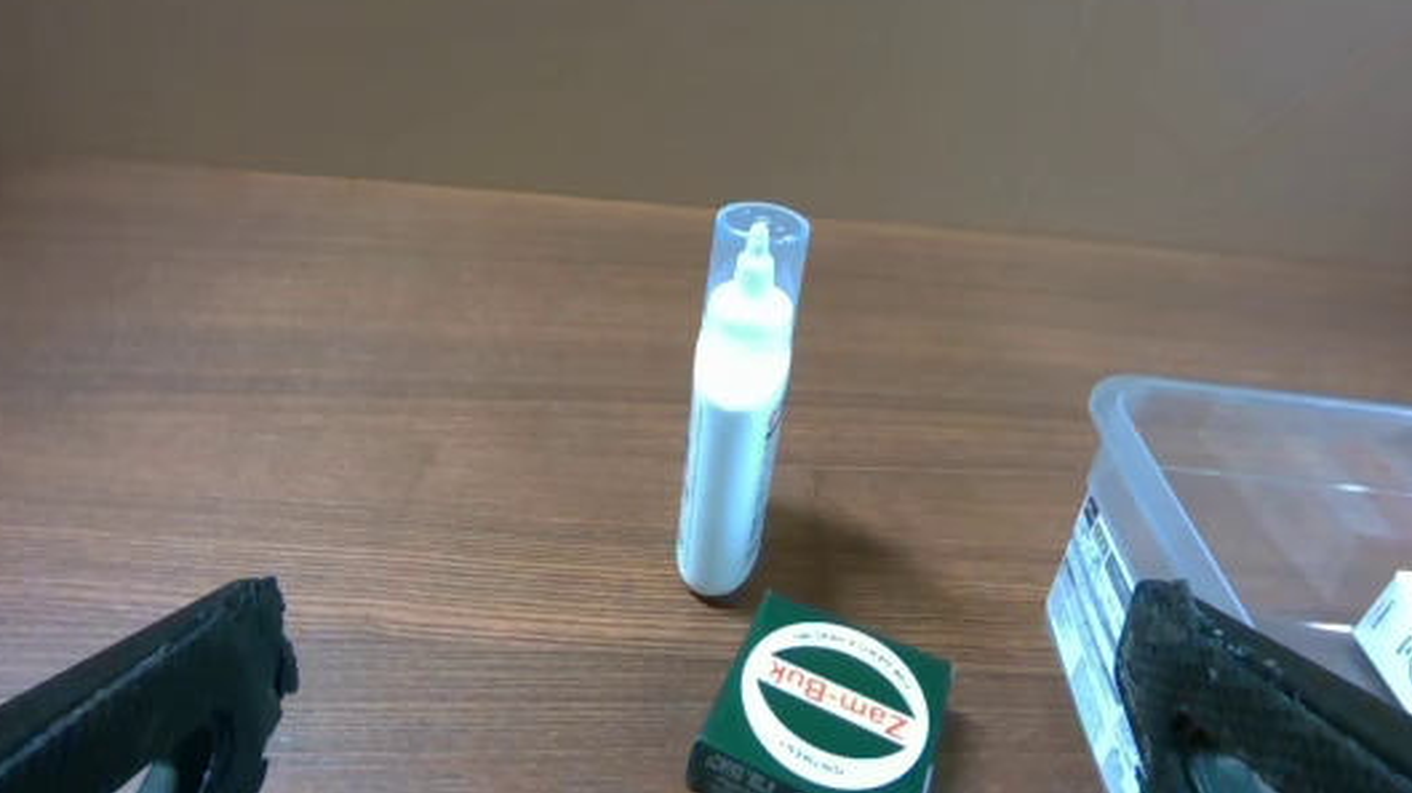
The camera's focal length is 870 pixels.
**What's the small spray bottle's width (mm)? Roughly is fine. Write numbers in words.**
twenty-seven millimetres

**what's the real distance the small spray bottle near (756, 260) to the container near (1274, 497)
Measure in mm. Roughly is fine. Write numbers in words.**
two hundred nine millimetres

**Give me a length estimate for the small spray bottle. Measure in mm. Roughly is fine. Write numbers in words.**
one hundred forty-two millimetres

